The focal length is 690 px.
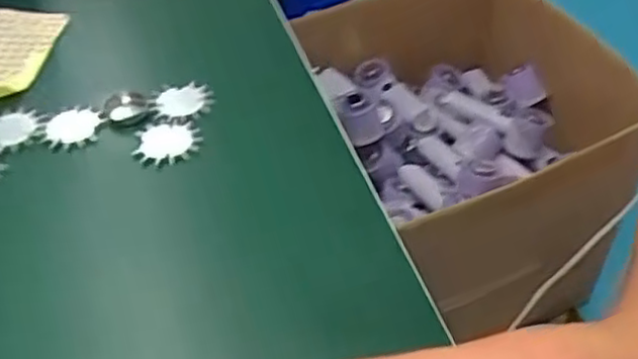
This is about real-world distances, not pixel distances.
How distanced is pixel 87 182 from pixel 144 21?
1.330 feet

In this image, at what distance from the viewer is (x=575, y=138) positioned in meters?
1.32

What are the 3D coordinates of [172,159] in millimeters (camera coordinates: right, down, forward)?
(-95, -12, 462)

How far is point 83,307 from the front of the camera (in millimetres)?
449

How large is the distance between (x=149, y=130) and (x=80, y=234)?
0.08m

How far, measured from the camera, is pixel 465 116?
1138mm

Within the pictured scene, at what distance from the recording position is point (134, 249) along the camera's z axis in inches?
17.61

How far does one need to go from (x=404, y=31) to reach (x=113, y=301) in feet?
2.84

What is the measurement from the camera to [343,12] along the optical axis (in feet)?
3.85

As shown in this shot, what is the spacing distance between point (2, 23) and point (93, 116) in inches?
5.74

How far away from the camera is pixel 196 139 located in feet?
1.55

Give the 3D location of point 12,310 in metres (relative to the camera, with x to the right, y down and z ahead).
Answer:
(-0.195, 0.085, 0.445)

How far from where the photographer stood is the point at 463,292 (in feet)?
3.10

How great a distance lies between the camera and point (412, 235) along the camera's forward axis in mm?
822

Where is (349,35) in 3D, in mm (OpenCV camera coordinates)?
(53, -233, 1177)

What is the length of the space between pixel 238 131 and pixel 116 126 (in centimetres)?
8.1

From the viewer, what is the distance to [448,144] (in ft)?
3.67
